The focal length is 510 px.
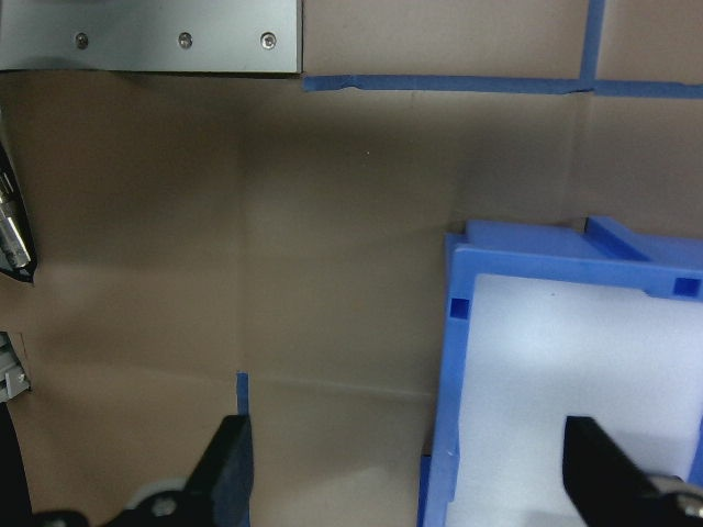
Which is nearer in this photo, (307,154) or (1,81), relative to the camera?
(1,81)

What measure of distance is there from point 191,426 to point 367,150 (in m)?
0.285

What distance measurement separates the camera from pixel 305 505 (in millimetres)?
451

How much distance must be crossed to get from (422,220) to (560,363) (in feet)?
0.488

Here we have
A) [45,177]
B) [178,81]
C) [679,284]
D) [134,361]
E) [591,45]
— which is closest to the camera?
[679,284]

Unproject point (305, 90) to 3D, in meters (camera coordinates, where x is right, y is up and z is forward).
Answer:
(-0.036, 0.123, 0.360)

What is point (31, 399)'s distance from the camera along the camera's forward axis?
1.545 ft

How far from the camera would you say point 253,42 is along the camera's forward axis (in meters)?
0.346

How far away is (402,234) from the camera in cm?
37.5

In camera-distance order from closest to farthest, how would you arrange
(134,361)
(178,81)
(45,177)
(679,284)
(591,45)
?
(679,284), (591,45), (178,81), (45,177), (134,361)

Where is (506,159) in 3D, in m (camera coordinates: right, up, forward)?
(0.104, 0.072, 0.350)

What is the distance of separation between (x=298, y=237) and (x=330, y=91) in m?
0.109

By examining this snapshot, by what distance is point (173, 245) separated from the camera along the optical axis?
40.7 cm

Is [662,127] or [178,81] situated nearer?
[662,127]

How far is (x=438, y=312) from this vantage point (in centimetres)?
38.6

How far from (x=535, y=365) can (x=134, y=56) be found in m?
0.369

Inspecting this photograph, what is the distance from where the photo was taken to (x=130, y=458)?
18.50 inches

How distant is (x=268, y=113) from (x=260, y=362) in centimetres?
19.9

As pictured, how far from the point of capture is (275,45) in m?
0.345

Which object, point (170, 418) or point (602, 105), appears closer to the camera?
point (602, 105)

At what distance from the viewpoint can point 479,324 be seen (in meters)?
0.380

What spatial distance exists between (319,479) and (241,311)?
163 mm

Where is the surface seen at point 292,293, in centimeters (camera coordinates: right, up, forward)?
(-5.0, -2.3, 40.1)
